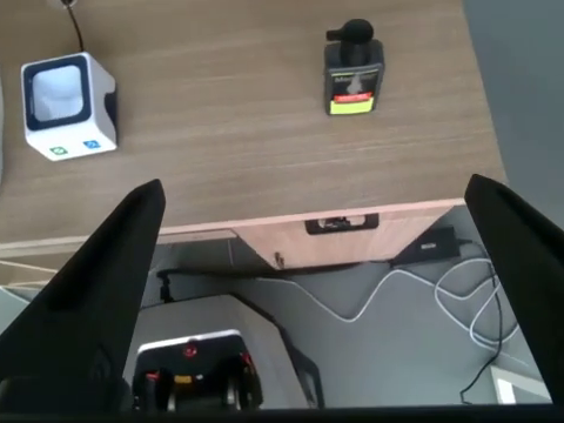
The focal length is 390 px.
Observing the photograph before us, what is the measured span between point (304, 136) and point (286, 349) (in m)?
0.633

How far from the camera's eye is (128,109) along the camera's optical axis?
0.527 meters

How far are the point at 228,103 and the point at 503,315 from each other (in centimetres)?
99.3

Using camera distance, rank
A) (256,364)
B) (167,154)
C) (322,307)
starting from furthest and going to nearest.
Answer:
(322,307) > (256,364) > (167,154)

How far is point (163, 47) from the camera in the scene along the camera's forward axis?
55.0cm

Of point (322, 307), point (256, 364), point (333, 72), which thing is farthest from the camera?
point (322, 307)

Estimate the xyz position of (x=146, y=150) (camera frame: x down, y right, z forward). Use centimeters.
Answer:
(-8.1, -17.8, 50.7)

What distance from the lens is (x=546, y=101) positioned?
127.5 centimetres

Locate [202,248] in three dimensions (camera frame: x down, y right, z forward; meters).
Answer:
(0.115, -0.247, 1.208)

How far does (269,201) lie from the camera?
1.550 feet

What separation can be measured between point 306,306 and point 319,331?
0.083m

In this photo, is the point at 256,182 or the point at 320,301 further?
the point at 320,301

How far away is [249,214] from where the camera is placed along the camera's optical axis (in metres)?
0.470

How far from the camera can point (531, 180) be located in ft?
3.926

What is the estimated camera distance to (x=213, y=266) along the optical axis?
1191mm

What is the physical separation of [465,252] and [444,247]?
0.087m

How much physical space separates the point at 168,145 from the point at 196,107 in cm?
6.4

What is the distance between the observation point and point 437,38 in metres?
0.516

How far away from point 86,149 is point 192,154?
0.137 m

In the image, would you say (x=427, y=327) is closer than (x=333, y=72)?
No

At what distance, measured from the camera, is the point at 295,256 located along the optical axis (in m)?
0.876

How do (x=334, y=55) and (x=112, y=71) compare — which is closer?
(x=334, y=55)

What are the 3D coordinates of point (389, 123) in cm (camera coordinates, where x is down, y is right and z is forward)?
(-11.2, 13.8, 48.8)
